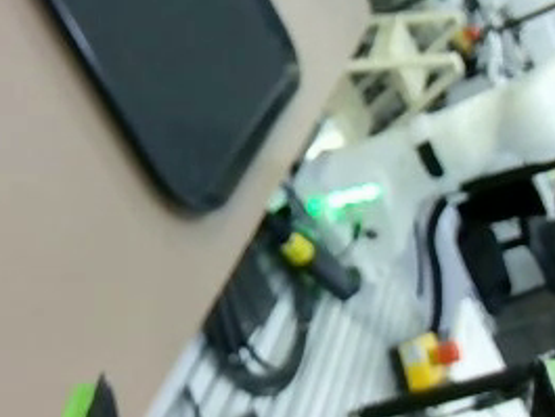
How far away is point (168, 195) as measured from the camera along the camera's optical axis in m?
0.554

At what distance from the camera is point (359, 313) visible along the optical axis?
1.139m

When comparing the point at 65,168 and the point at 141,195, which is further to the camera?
the point at 141,195

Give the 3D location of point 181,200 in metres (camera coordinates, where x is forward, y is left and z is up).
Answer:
(0.546, 0.069, 0.005)

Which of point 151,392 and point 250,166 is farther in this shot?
point 250,166

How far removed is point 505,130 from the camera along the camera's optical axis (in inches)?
39.47

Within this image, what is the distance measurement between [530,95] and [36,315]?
0.759 m

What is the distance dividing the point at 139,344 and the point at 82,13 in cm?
23.5

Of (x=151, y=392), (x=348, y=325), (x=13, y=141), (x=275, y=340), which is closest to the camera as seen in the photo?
(x=13, y=141)

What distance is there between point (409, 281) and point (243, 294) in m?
0.502

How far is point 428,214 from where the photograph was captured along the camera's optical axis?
1.146m

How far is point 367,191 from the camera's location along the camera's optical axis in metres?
1.084

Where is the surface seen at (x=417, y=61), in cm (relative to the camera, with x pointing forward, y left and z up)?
(218.2, -41.1, 42.2)

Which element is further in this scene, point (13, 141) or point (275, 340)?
point (275, 340)

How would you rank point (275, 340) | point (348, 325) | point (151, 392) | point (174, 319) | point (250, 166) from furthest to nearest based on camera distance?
point (348, 325) → point (275, 340) → point (250, 166) → point (174, 319) → point (151, 392)

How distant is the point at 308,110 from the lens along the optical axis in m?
0.824

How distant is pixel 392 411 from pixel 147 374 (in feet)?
1.422

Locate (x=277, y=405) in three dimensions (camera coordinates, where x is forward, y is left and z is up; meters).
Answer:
(0.863, -0.001, -0.227)

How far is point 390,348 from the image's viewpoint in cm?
119.5

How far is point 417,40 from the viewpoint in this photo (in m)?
2.396

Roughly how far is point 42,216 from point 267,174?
0.949 ft

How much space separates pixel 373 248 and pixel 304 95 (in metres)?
0.381

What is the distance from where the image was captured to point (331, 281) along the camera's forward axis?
1009mm
